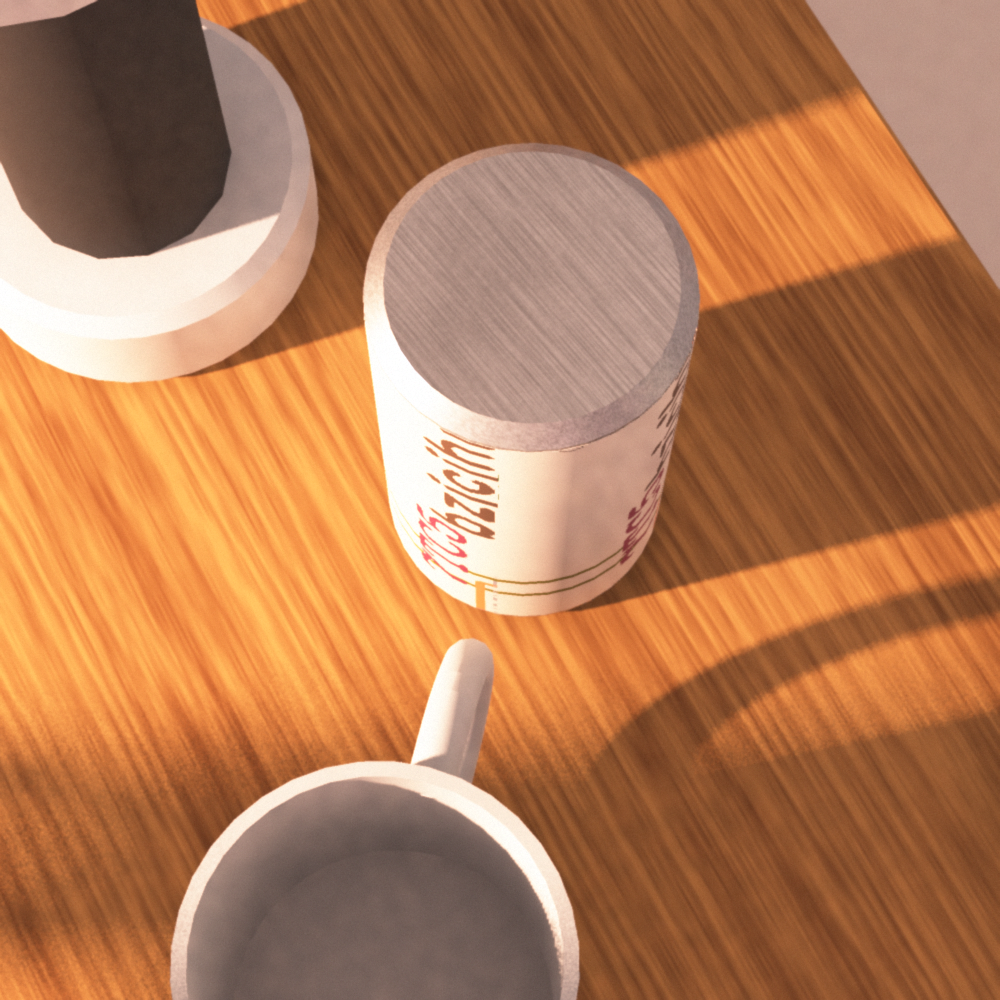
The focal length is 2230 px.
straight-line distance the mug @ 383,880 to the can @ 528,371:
14.5 cm
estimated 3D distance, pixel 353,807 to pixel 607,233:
13.0 cm
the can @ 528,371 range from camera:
42.7 cm
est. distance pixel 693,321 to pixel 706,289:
13.5 cm
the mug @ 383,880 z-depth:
51.3 cm
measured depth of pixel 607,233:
43.7 cm
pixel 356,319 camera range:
56.3 cm
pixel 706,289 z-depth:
56.6 cm
